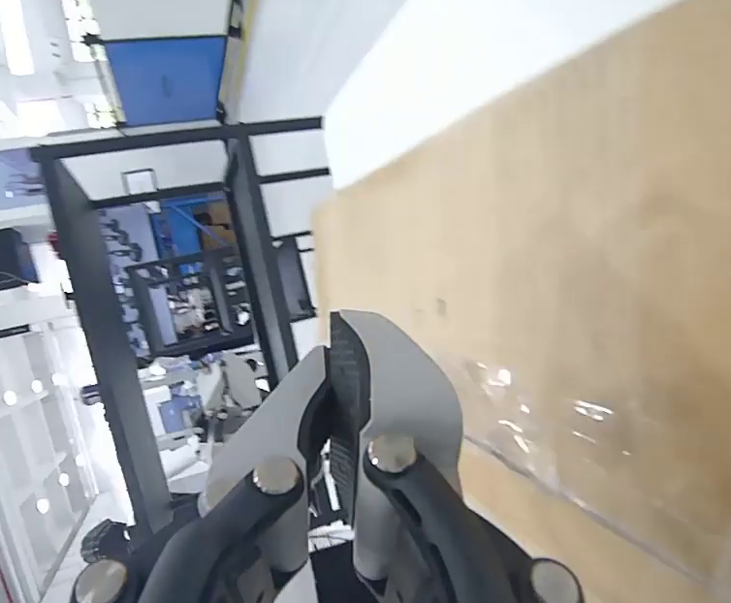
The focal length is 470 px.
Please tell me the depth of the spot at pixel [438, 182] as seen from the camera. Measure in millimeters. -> 200
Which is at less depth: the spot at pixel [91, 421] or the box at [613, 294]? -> box at [613, 294]
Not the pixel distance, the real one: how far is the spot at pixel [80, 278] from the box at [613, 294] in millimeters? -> 809
